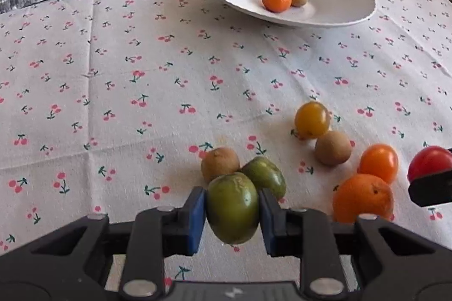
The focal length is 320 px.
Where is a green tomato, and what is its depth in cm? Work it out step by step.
Pixel: (231, 194)
Edge pixels: (231, 173), (234, 244)
Apparent span = √((234 - 231)² + (244 - 173)²) = 71 px
True span ≈ 3.3 cm
Depth = focal length × true span / apparent span = 320 × 3.3 / 71 = 14.9 cm
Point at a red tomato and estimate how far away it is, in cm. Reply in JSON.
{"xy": [432, 159], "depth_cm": 16.1}
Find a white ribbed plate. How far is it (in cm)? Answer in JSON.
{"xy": [340, 1], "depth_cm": 38.6}
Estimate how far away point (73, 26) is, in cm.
35.5
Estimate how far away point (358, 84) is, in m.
0.301
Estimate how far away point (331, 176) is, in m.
0.230
